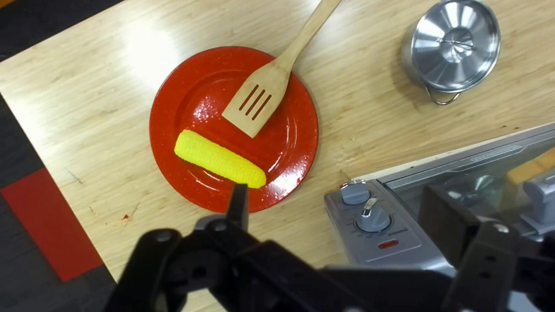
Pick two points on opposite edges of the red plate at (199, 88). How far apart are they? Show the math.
Real span ≈ 25.2 cm
Opposite edges: (167, 77), (298, 184)
Apparent span = √((298 - 167)² + (184 - 77)²) = 169 px
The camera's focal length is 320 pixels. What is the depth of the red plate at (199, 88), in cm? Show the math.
Distance = focal length × real span / apparent span = 320 × 25.2 / 169 = 47.7 cm
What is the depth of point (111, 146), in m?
0.504
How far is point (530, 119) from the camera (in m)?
0.505
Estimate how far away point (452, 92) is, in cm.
44.5
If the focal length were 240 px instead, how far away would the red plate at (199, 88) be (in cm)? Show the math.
Distance = focal length × real span / apparent span = 240 × 25.2 / 169 = 35.8 cm
